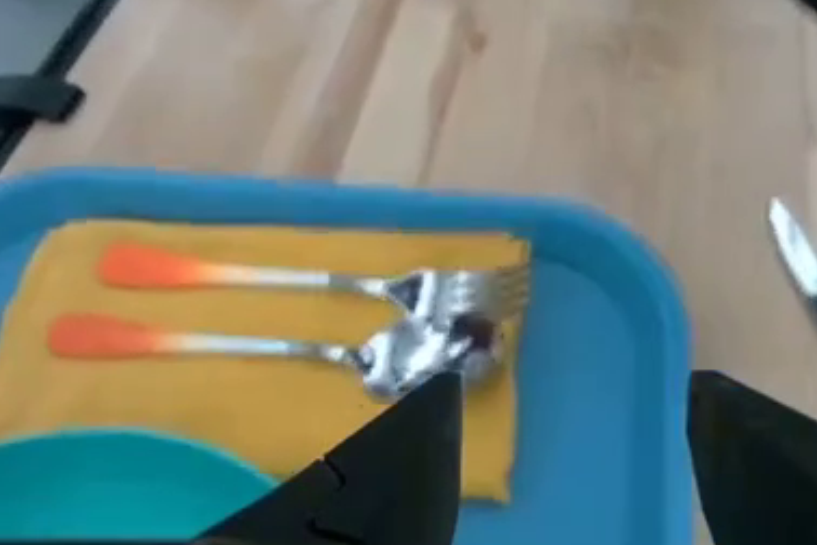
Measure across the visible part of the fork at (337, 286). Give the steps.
Actual size ≈ 19.4 cm
Opposite edges: (99, 273), (527, 297)
Size in pixels = √((527 - 99)² + (297 - 273)²) = 429 px
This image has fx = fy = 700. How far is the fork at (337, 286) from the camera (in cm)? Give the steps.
Distance from the camera = focal length × actual size / size in pixels = 700 × 19.4 / 429 = 31.7 cm
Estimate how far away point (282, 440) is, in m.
0.27
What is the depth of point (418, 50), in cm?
40.2
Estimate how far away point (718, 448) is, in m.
0.09
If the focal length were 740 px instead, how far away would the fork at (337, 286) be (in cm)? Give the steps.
Distance from the camera = focal length × actual size / size in pixels = 740 × 19.4 / 429 = 33.5 cm
